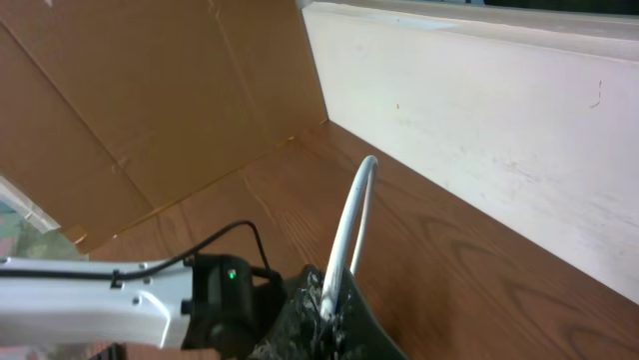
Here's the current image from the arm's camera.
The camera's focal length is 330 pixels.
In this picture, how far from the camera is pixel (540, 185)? 51.5 centimetres
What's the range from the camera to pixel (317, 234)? 73.3 centimetres
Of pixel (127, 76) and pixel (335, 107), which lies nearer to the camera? pixel (127, 76)
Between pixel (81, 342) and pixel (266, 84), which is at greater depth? pixel (266, 84)
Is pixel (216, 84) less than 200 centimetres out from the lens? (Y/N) Y
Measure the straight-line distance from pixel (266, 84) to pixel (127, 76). 35.7 centimetres
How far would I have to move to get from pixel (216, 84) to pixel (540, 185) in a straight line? 78.3 centimetres
